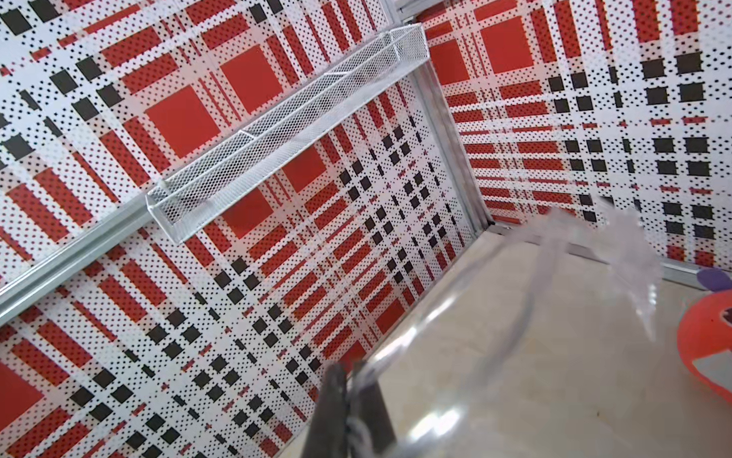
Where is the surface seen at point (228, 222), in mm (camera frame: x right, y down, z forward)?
(-214, -11, 510)

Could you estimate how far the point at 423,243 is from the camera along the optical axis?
744mm

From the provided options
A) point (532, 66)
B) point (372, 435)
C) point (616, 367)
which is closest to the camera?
point (372, 435)

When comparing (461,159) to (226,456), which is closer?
(226,456)

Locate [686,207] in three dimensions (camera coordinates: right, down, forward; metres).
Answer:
(0.440, -0.030, 0.493)

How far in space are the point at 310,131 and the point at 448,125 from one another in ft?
1.10

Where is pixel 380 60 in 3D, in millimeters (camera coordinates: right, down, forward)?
(22, -251, 520)

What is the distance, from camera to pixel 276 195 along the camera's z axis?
1.780ft

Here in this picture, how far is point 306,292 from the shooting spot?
0.61m

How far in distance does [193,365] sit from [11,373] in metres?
0.21

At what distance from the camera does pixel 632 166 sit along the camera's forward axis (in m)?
0.51

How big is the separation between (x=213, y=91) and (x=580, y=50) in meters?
0.50

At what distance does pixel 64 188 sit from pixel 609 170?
75.4cm

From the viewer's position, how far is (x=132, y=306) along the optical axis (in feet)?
1.51

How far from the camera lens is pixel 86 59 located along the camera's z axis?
1.226 ft

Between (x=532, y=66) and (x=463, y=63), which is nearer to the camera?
(x=532, y=66)

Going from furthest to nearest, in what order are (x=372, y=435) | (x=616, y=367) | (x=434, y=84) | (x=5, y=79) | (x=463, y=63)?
(x=434, y=84), (x=463, y=63), (x=616, y=367), (x=5, y=79), (x=372, y=435)

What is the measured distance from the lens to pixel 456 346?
58.1 cm

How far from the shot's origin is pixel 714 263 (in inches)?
20.35

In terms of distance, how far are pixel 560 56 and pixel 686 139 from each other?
17.7 cm

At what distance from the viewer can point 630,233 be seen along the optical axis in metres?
0.58

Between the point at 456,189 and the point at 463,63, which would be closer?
the point at 463,63
